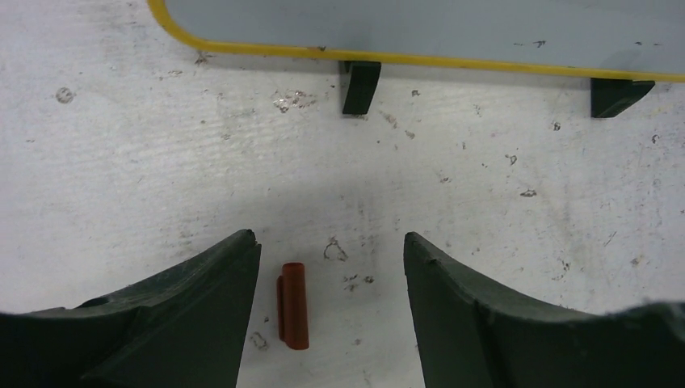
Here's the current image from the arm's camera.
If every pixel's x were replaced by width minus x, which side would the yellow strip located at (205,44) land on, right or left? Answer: right
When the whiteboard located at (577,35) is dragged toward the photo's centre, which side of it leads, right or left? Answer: left
